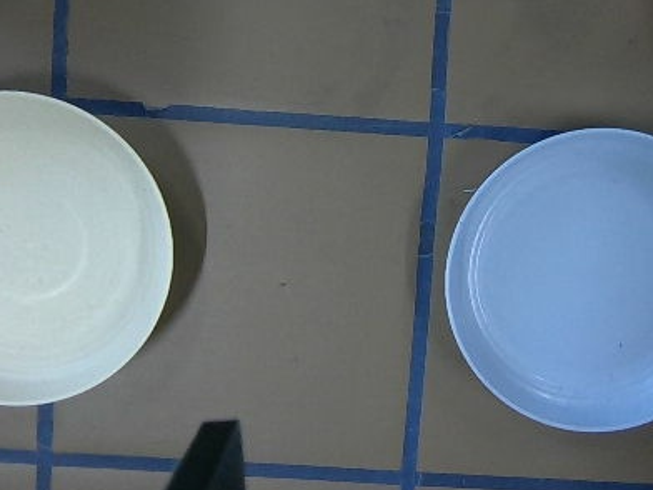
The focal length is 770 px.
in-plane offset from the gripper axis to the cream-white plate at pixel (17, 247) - 272mm to the left, 40mm down.
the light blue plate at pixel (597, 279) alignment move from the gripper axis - 109mm to the right, 66mm down.
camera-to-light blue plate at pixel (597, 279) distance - 523mm.
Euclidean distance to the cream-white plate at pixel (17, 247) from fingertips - 437mm.
